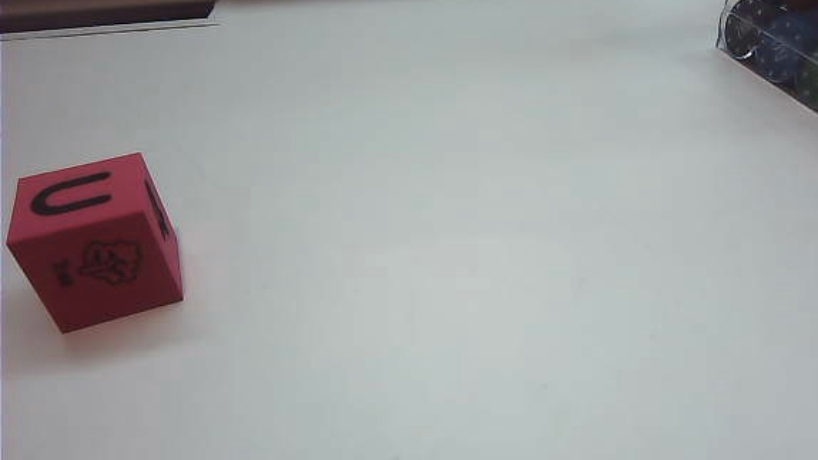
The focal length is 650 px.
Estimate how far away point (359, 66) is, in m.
0.483
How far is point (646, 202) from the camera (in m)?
0.336
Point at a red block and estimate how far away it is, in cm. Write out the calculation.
Position in the image: (93, 239)
Edges: (71, 167), (113, 318)
Apparent size = sqrt((113 - 71)^2 + (318 - 167)^2) = 157 px
Physical size ≈ 6.9 cm
Distance = focal length * physical size / apparent size = 650 * 6.9 / 157 = 28.6 cm
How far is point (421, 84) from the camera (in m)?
0.454
